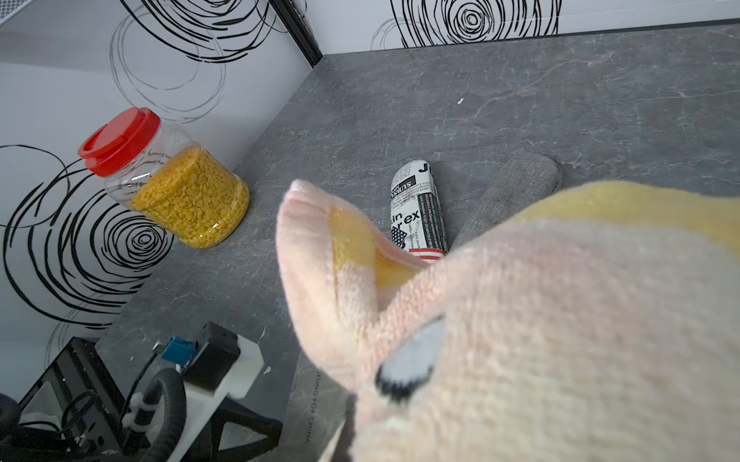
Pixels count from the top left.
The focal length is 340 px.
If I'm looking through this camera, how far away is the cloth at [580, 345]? Roughly 4.8 centimeters from the viewpoint.
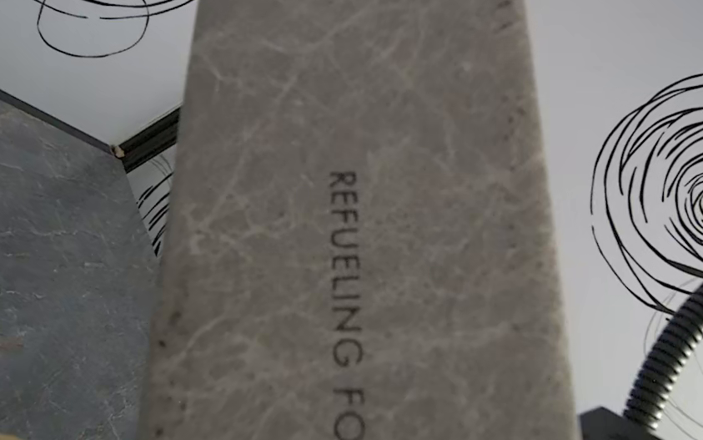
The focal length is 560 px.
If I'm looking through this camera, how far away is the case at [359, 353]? Roughly 8.4 centimeters from the viewpoint.
